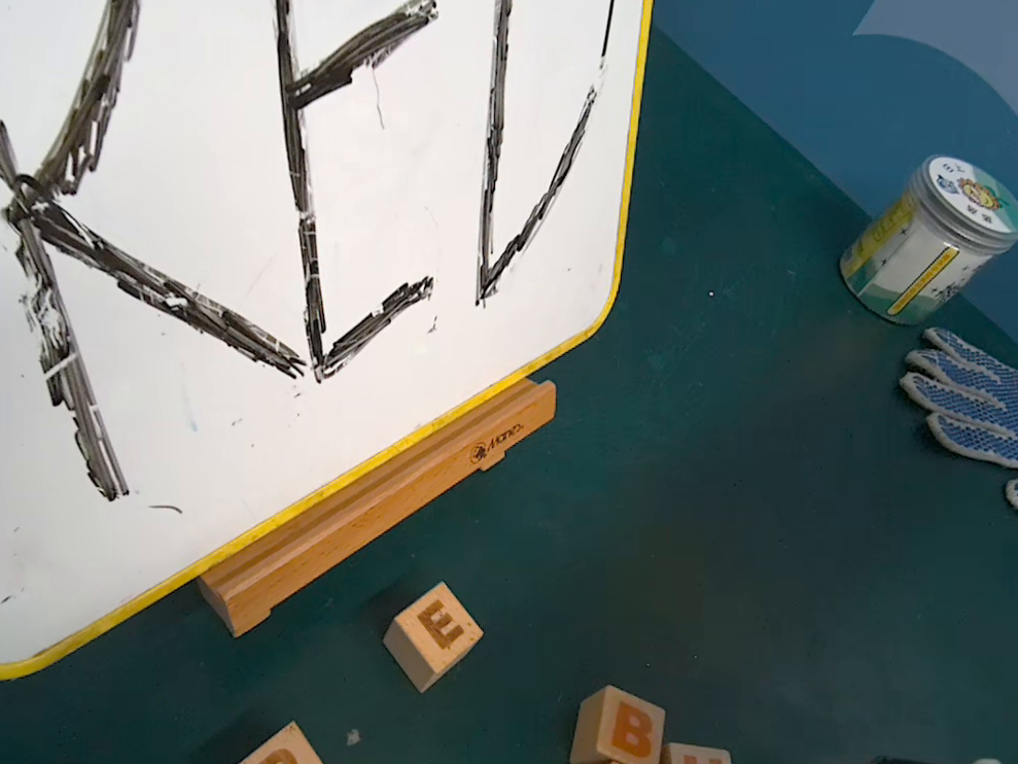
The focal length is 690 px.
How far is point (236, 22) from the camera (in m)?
0.19
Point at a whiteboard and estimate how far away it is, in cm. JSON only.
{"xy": [102, 132], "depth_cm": 18.2}
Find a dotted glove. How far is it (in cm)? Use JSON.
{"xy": [1001, 415], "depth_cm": 50.0}
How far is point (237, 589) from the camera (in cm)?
25.5
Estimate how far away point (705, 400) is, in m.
0.44
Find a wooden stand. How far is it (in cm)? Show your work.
Location: (342, 523)
Edge pixels: (215, 609), (550, 383)
Span in pixels = √((550 − 215)² + (609 − 383)²) = 404 px
True span ≈ 17.9 cm
Depth = focal length × true span ÷ span in pixels = 690 × 17.9 ÷ 404 = 30.6 cm
